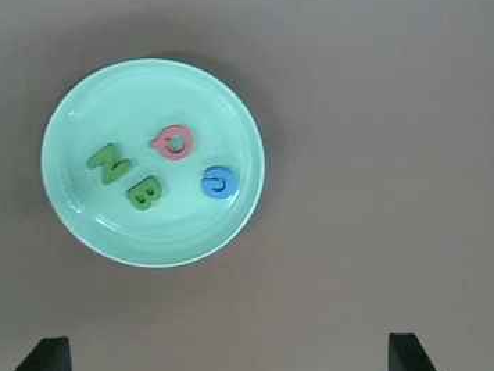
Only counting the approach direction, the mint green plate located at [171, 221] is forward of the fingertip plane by thirty-six centimetres.
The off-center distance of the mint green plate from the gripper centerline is eight centimetres to the left.
